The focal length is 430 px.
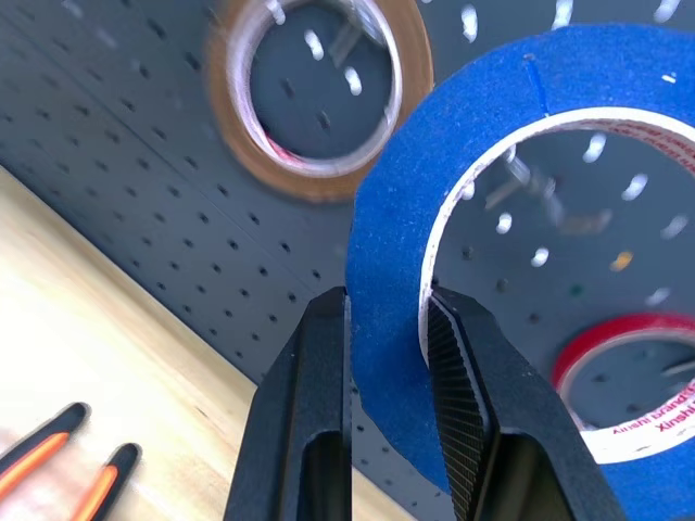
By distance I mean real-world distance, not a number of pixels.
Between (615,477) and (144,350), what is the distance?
272 millimetres

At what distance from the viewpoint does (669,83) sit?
9.2 centimetres

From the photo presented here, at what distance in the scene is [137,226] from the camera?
31.0cm

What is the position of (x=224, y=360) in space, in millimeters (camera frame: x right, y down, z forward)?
(-85, 74, 310)

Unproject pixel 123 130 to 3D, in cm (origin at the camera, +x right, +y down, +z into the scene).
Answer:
(-13.9, -8.2, 27.2)

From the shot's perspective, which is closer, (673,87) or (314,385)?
(314,385)

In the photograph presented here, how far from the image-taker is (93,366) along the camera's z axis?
26.4cm

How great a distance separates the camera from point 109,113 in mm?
269

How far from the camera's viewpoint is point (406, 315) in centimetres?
9.7

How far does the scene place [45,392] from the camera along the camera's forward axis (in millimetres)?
239

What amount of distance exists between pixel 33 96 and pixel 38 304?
0.140 meters

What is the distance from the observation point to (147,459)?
9.76 inches

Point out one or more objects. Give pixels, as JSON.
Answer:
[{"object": "yellow roll", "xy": [321, 98]}]

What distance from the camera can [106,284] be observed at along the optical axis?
11.56 inches

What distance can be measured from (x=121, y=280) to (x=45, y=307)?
48mm

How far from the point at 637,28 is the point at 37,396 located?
0.301 metres

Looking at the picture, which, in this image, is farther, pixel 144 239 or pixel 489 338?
pixel 144 239

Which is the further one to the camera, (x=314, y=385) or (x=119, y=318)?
(x=119, y=318)
